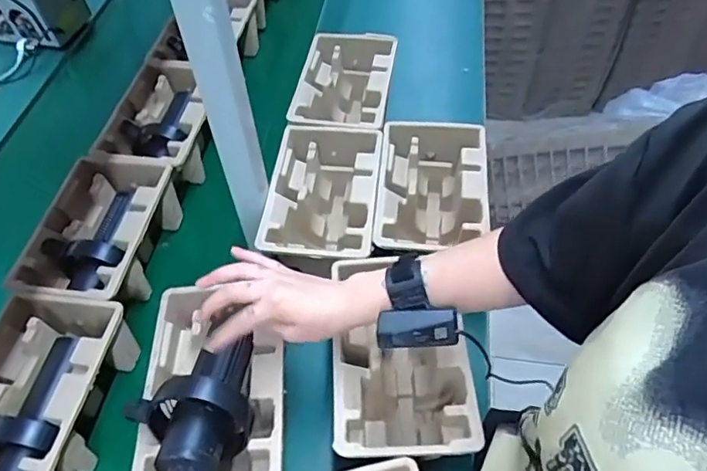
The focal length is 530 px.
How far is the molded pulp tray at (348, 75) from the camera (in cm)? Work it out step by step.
Edges: (288, 120), (396, 38)
True span ≈ 22.3 cm
Span in pixels = sqrt((396 - 288)^2 + (120 - 38)^2) = 136 px
Distance = focal length * true span / span in pixels = 530 * 22.3 / 136 = 86.9 cm
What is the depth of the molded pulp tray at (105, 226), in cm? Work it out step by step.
Edges: (6, 283), (171, 167)
True span ≈ 27.8 cm
Span in pixels = sqrt((171 - 6)^2 + (283 - 167)^2) = 202 px
Distance = focal length * true span / span in pixels = 530 * 27.8 / 202 = 72.9 cm
